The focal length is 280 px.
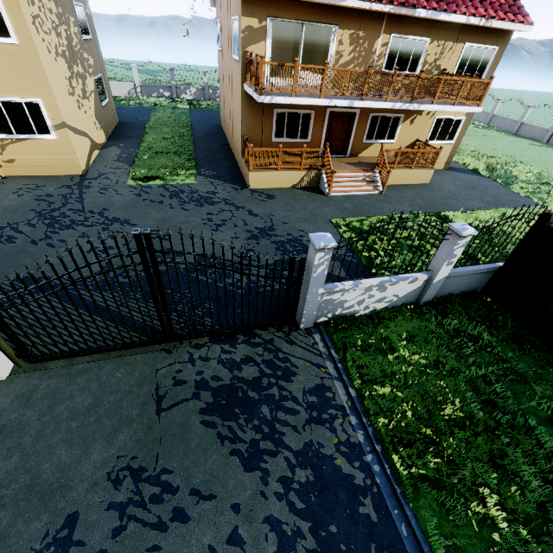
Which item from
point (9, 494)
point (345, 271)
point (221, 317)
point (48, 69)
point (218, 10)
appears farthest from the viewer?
point (218, 10)

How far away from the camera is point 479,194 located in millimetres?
14516

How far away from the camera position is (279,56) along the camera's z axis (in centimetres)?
1661

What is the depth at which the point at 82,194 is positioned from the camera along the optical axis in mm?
11070

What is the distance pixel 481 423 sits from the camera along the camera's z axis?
5.26 meters

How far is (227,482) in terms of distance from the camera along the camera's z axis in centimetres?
434

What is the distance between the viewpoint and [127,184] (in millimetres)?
12156

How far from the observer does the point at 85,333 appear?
6.22 metres

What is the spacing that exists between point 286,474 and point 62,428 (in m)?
3.88

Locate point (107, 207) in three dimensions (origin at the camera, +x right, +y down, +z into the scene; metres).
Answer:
(-6.40, -2.60, 10.47)

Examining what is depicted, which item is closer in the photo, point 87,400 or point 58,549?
point 58,549

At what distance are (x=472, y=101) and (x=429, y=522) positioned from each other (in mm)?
14800

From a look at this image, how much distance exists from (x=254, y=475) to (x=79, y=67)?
18372 millimetres

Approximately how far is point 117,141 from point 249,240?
12.8 metres

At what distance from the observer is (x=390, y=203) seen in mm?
12805

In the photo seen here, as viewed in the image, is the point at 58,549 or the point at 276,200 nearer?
the point at 58,549

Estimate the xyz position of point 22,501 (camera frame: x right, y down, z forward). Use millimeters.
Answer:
(-3654, 3244, 3984)

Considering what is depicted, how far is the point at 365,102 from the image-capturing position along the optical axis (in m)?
10.7

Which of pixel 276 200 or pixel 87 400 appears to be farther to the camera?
pixel 276 200

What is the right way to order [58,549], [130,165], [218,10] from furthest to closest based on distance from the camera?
1. [218,10]
2. [130,165]
3. [58,549]

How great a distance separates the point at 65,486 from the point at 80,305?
157 inches

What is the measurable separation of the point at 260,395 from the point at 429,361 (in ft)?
13.1

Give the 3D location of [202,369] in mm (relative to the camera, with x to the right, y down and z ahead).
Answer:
(-1536, 1932, 5750)
